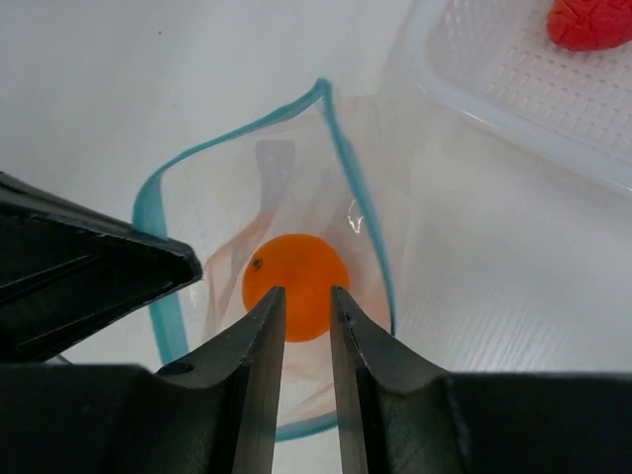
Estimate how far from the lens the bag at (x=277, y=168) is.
About 339 mm

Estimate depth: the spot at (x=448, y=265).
About 296 mm

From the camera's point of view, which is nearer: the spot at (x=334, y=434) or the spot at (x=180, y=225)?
The spot at (x=334, y=434)

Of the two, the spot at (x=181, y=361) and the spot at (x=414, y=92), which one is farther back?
The spot at (x=414, y=92)

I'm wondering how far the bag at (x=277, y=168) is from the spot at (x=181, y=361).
About 276 mm

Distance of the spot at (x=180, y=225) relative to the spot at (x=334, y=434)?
About 224 mm

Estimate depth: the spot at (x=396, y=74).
About 322 mm

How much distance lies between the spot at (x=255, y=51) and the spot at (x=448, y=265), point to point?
About 259 mm

